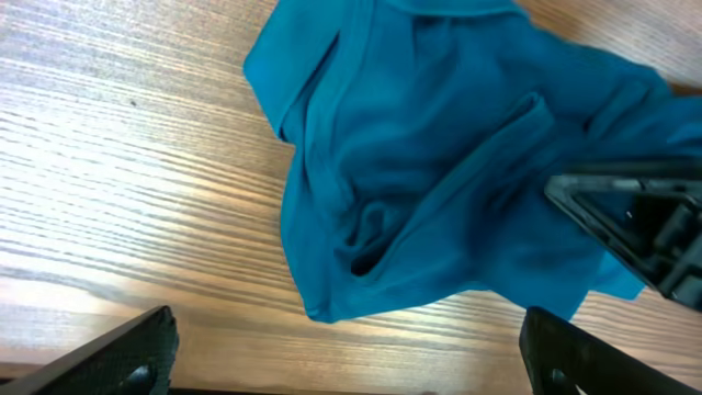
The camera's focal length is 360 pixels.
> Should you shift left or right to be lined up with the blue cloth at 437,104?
From what I can see, right.
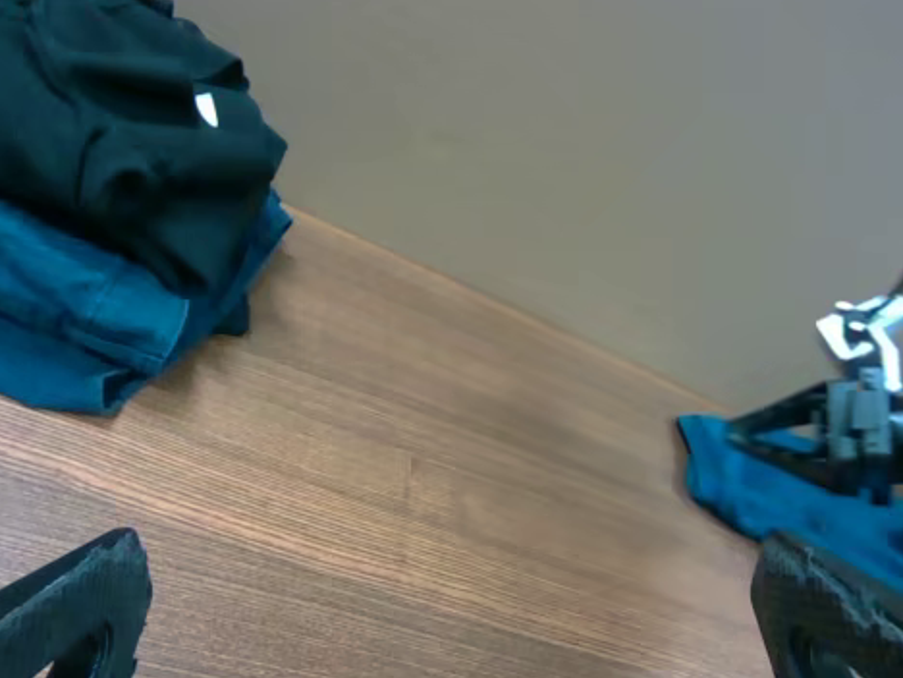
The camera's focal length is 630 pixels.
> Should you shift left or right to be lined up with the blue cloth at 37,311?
From what I can see, left.
